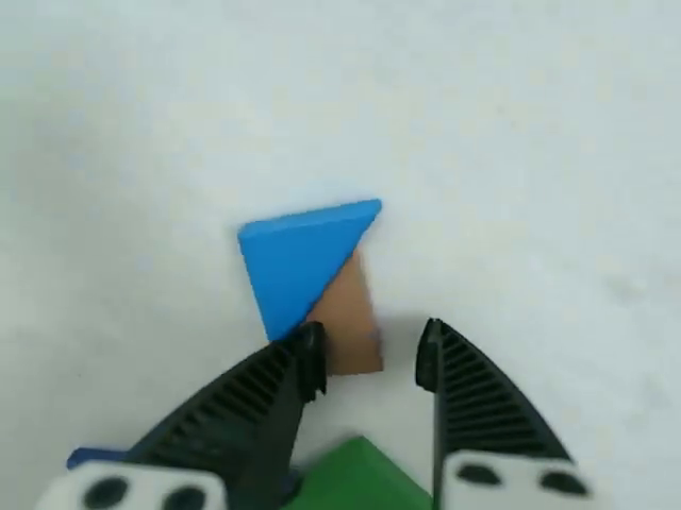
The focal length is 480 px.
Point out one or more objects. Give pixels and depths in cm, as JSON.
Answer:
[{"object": "light blue triangle", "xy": [303, 256], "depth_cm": 11.1}, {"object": "green square", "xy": [363, 468], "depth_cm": 12.9}]

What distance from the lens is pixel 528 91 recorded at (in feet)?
0.317

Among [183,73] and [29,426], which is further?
[29,426]

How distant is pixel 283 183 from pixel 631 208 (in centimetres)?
7.6

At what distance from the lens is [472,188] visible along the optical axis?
0.345 ft

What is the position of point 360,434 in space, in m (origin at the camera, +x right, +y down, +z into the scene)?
(0.002, 0.051, 0.136)

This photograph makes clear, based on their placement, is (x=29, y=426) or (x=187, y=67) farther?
(x=29, y=426)

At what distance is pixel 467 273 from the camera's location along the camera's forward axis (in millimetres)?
113

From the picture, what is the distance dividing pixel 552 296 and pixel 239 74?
0.086 m

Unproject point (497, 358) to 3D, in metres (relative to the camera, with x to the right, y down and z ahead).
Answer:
(0.036, 0.026, 0.122)

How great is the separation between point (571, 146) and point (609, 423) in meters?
0.075

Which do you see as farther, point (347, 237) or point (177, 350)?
point (177, 350)

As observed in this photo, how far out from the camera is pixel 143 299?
0.125 m

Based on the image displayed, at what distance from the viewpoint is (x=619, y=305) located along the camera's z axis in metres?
0.113

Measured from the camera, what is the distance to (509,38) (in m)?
0.093

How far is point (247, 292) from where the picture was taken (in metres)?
0.121

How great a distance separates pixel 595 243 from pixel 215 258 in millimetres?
89

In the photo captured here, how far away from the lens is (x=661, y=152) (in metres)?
0.099
